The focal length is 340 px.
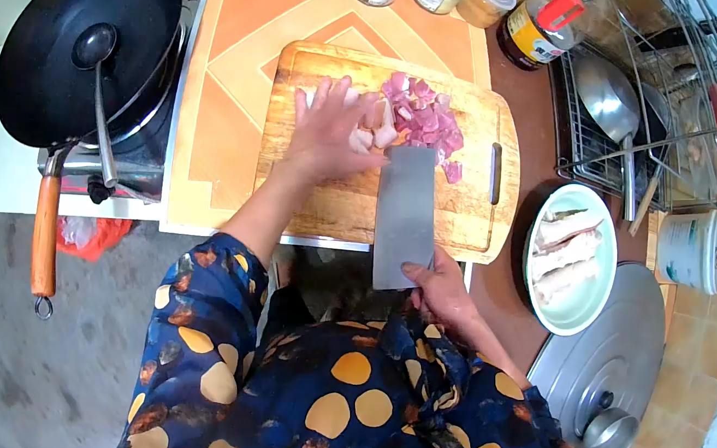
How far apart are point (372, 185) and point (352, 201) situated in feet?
0.120

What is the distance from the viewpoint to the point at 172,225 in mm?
414

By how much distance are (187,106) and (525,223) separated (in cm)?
57.3

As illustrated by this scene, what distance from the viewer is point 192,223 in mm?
424

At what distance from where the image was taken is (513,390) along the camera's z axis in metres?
0.235

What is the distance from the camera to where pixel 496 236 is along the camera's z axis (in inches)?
19.44

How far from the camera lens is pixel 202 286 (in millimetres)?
281

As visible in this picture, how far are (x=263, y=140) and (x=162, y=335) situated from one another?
28.3cm

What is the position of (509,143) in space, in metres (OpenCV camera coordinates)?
(0.250, -0.132, 0.501)

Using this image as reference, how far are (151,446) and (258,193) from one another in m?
0.274

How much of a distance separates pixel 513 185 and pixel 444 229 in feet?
0.488

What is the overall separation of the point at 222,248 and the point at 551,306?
0.514 m

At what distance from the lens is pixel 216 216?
16.96 inches

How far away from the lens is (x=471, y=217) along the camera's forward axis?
486 mm

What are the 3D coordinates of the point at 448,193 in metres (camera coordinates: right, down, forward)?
(0.132, -0.046, 0.478)

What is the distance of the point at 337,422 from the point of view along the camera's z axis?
18.3 cm

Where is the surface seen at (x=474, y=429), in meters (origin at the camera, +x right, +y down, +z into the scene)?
(0.093, 0.147, 0.204)

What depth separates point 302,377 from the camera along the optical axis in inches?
8.69
